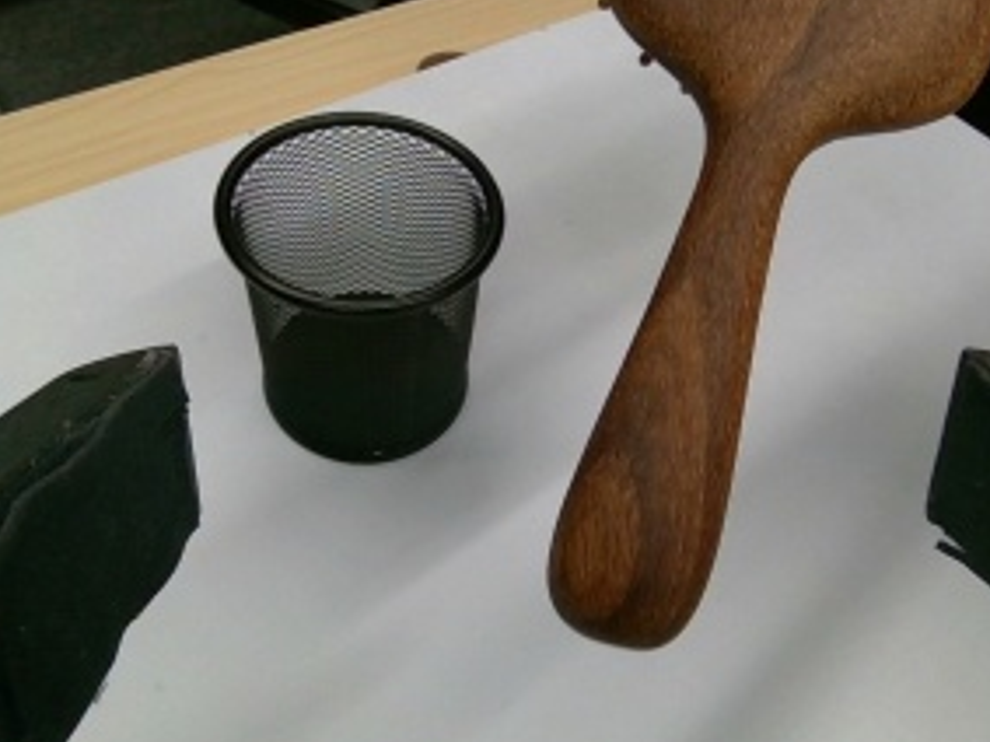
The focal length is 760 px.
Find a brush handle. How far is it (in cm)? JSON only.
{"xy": [634, 540], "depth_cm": 13.4}
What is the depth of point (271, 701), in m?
0.243
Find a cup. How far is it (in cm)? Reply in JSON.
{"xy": [358, 197], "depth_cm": 28.9}
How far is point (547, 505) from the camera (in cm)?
29.7
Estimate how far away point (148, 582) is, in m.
0.079
